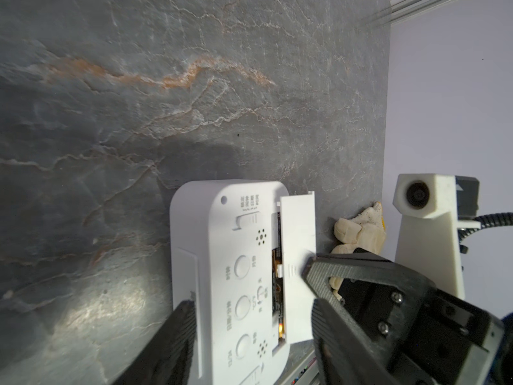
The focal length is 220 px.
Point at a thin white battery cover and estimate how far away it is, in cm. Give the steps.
Location: (298, 233)
Endpoints: (297, 195), (301, 341)
Apparent size = √((301 − 297)² + (341 − 195)²) = 146 px
Actual size ≈ 8.8 cm
Distance = focal length × actual size / apparent size = 220 × 8.8 / 146 = 13.3 cm
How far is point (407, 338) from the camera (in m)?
0.13
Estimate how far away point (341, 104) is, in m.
0.35
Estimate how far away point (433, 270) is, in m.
0.15
